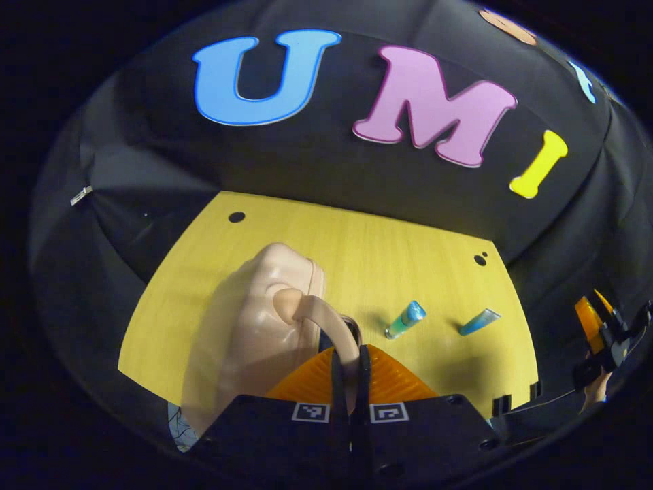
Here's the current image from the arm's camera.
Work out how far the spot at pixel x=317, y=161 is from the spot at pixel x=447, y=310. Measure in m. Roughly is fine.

roughly 0.56 m

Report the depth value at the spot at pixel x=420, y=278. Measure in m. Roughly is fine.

roughly 0.57 m

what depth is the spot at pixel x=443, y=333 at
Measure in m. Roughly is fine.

roughly 0.44 m

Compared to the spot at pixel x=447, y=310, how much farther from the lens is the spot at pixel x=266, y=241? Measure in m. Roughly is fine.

roughly 0.11 m

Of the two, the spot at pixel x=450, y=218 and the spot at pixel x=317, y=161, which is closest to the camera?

the spot at pixel x=317, y=161

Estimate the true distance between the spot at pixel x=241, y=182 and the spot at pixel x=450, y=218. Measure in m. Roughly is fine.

roughly 0.69 m

